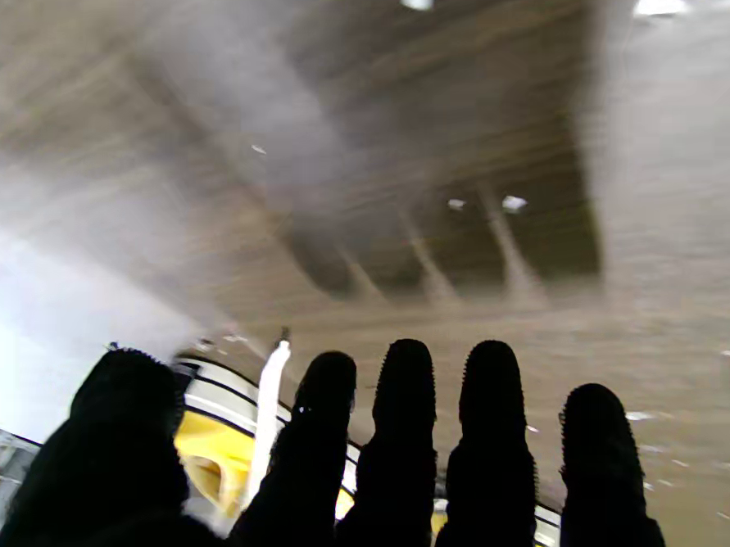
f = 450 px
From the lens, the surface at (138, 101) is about 12.6 centimeters away.
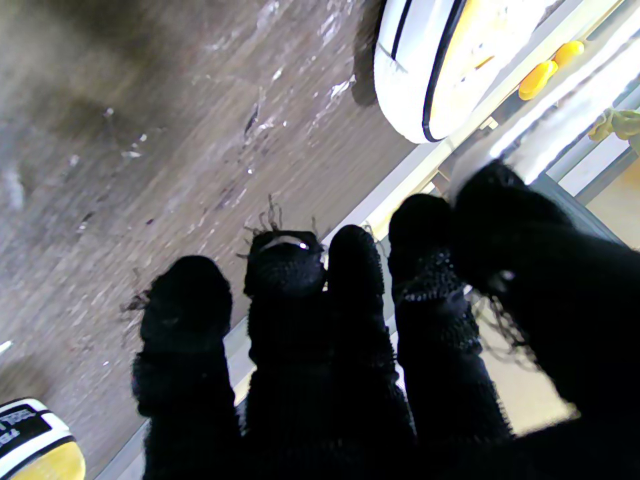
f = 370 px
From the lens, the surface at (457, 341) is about 10.2 centimeters away.
